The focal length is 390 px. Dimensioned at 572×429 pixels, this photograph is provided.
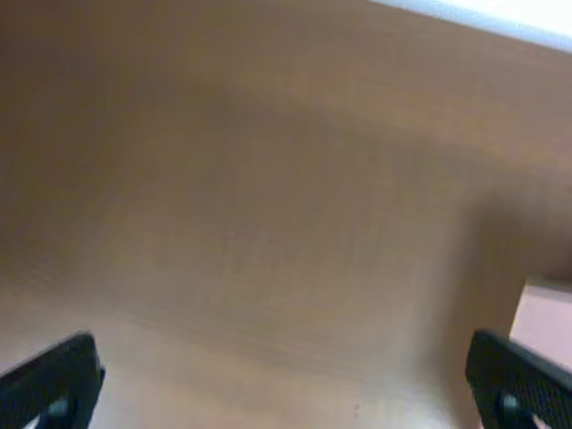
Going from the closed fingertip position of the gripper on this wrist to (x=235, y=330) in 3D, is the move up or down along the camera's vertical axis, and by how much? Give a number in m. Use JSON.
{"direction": "down", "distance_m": 0.087}

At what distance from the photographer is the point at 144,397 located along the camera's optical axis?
1.310ft

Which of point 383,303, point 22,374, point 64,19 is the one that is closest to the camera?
point 22,374

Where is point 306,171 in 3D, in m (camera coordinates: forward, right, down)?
(0.412, 0.022, -0.046)

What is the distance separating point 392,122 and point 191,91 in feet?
0.723

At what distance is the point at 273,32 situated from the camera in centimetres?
42.4

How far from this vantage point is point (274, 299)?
1.322 ft

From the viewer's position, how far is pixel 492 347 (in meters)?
0.084

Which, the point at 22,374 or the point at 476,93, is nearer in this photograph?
the point at 22,374

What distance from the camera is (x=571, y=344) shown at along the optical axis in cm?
30.5

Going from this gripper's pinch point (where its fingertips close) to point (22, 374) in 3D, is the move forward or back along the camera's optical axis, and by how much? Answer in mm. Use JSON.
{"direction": "back", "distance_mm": 24}

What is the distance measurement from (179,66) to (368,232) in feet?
0.898

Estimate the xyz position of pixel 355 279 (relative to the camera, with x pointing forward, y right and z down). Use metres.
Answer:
(0.402, 0.073, 0.068)

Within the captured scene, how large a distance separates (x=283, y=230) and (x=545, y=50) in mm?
345

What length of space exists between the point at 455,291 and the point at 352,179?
0.158 m

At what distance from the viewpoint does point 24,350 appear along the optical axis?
1.333ft

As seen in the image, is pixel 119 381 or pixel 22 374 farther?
pixel 119 381

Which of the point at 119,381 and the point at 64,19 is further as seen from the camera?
the point at 64,19

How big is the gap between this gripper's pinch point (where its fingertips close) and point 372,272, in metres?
0.321

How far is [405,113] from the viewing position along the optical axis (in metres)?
0.413

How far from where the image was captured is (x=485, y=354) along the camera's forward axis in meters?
0.087

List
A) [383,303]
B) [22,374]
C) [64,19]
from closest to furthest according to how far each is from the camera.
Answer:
[22,374], [383,303], [64,19]

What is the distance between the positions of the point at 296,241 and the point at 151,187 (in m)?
0.164

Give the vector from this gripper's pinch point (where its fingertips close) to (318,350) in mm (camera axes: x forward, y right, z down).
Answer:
(303, 34, 107)

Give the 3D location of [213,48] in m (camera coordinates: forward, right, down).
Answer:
(0.425, -0.079, -0.182)

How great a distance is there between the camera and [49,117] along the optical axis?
1.392 feet

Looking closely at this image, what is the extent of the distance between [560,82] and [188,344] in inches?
19.08
